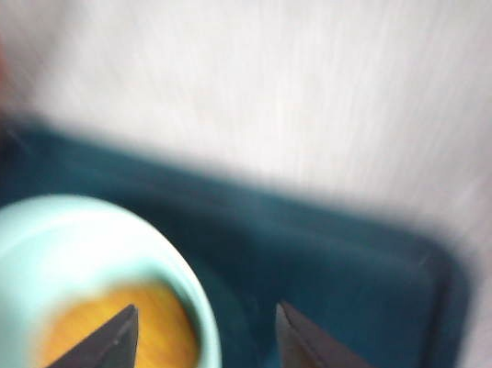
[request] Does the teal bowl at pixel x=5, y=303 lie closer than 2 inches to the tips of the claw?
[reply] No.
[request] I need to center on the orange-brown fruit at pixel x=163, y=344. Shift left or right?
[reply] Going by the photo, left.
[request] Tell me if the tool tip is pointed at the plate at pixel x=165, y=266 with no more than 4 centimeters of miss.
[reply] Yes.
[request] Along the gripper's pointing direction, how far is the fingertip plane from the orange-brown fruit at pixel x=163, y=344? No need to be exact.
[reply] Roughly 2 inches.
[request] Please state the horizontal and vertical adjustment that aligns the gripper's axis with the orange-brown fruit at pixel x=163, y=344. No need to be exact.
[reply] Move the gripper 1 inch left and 2 inches down.
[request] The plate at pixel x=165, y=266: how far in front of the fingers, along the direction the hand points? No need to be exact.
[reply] Approx. 3 inches.
